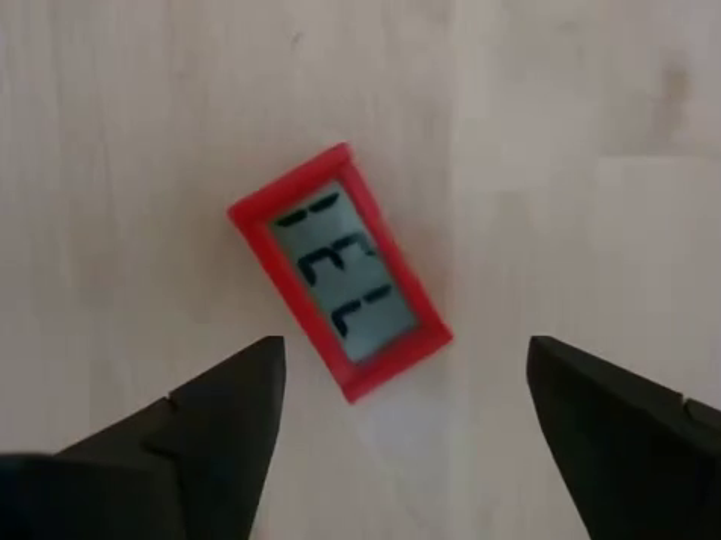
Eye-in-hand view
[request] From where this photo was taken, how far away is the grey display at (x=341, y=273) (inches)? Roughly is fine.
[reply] 5 inches from the camera.
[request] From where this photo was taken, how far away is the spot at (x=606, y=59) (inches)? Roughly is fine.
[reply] 6 inches from the camera.
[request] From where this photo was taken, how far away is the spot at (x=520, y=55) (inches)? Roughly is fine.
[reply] 6 inches from the camera.
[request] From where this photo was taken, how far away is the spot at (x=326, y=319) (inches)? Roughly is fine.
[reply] 5 inches from the camera.
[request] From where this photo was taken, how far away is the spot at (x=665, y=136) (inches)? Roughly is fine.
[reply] 6 inches from the camera.
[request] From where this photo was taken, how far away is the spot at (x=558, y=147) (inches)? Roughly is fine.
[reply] 6 inches from the camera.
